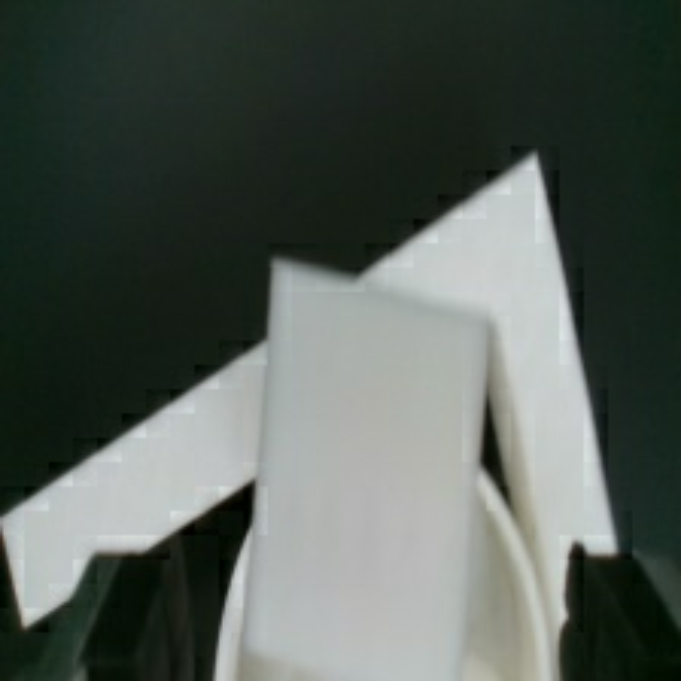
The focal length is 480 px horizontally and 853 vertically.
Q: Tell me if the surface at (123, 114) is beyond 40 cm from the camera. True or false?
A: False
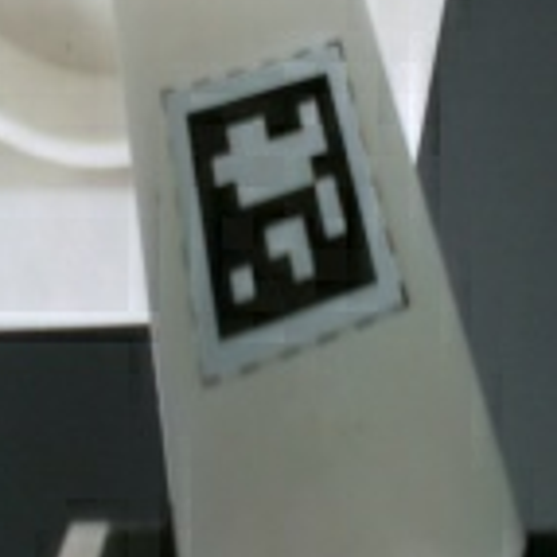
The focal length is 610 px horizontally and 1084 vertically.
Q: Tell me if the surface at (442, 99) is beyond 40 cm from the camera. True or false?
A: False
